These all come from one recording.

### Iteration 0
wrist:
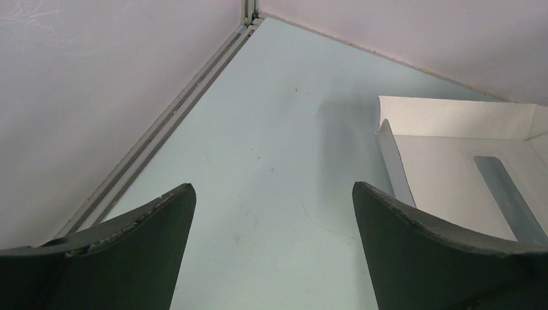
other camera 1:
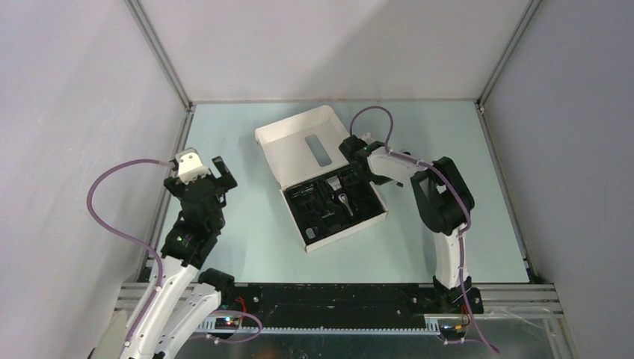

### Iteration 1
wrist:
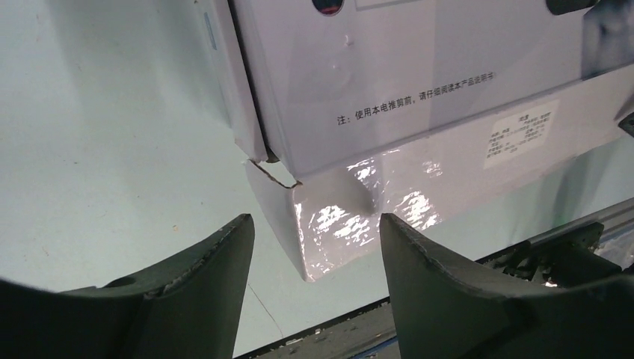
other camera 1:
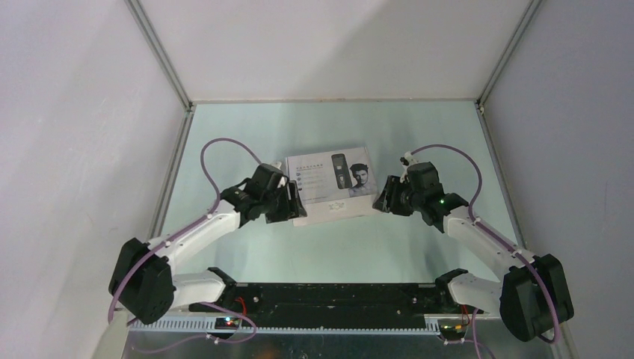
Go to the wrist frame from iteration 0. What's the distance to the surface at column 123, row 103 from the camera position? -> Approximately 41.3 centimeters.
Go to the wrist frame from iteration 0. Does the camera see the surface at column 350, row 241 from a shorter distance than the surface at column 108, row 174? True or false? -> true
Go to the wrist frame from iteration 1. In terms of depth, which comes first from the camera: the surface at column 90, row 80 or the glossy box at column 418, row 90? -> The glossy box at column 418, row 90, I think.
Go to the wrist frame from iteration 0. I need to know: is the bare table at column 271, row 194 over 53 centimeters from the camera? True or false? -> false
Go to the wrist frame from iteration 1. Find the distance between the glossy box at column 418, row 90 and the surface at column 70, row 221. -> ~20.0 centimeters
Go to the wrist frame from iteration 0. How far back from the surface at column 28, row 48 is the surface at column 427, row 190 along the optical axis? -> Around 11.1 centimeters, I think.
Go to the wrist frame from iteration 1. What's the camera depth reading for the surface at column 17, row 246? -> That's 17.5 centimeters.
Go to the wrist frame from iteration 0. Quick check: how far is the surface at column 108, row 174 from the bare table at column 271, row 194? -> ~26.5 centimeters
